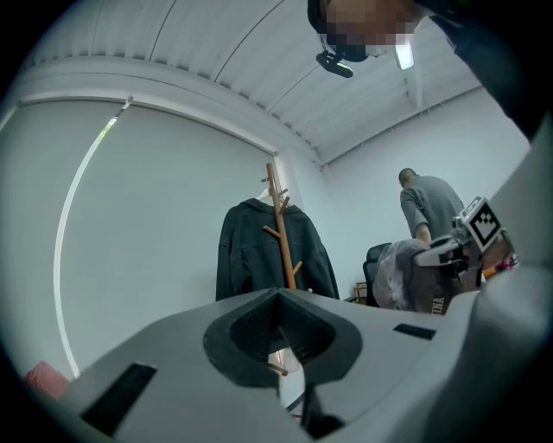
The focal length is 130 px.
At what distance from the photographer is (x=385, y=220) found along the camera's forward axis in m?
1.684

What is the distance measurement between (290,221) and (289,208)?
0.078 metres

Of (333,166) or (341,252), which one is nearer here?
(341,252)

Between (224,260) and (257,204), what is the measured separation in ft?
0.952

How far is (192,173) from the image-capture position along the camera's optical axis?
94.0 cm

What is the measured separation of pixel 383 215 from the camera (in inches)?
67.66

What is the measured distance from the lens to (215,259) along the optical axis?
2.867 feet

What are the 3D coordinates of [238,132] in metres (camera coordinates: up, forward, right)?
(1.107, 1.433, -0.474)

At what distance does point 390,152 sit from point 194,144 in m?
2.811

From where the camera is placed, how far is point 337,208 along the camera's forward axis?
226.7 cm

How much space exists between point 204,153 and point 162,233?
824mm

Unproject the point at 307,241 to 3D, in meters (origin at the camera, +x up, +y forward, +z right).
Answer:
(-0.109, 0.658, 0.158)

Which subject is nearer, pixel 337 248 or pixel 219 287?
pixel 219 287

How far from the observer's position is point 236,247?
43.5 cm

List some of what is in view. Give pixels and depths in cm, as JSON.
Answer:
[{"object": "stand", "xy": [281, 234], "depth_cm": 58.7}]

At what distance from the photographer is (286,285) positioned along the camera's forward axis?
0.517m

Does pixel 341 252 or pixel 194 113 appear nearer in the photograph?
pixel 194 113

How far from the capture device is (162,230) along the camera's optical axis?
26.68 inches
